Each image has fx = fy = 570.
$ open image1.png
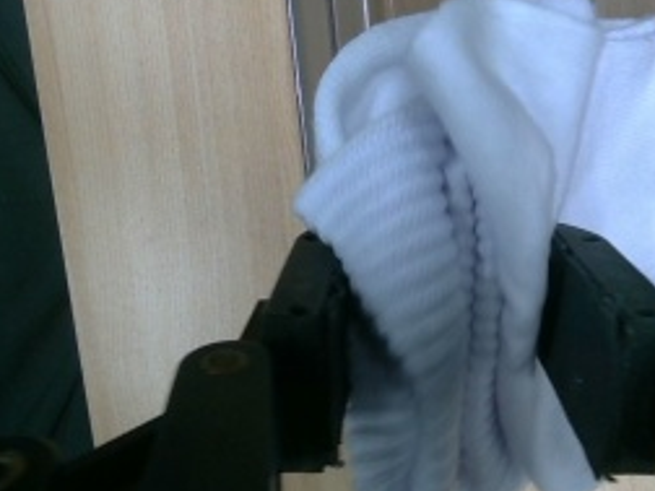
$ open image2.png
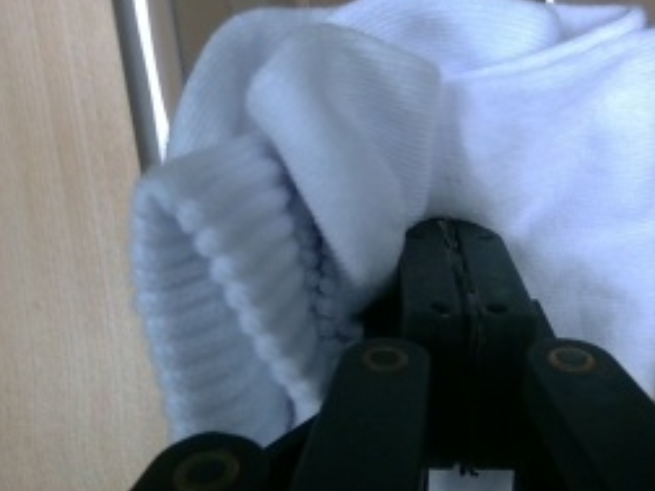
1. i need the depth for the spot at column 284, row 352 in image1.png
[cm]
7.5cm
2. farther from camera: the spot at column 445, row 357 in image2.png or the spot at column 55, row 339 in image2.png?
The spot at column 55, row 339 in image2.png
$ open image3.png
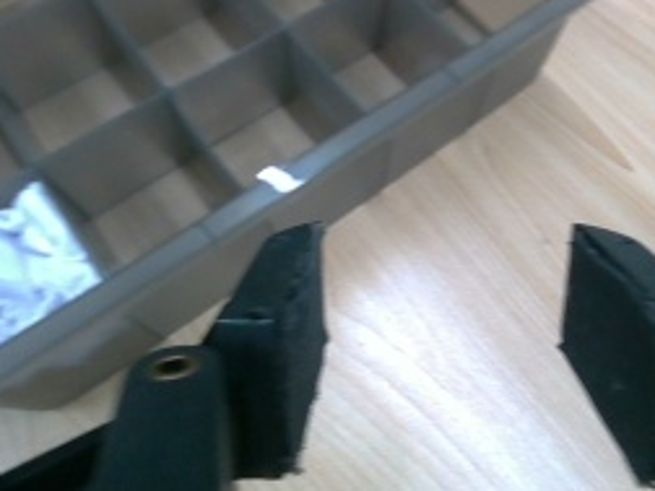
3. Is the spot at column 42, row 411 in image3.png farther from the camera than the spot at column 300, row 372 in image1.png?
Yes
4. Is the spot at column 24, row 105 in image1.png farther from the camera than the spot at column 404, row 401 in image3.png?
Yes
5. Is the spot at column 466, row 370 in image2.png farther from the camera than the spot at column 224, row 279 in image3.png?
No
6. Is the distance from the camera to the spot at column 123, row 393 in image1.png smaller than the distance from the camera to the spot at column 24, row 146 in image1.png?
Yes
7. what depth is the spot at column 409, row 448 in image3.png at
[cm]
23.0cm
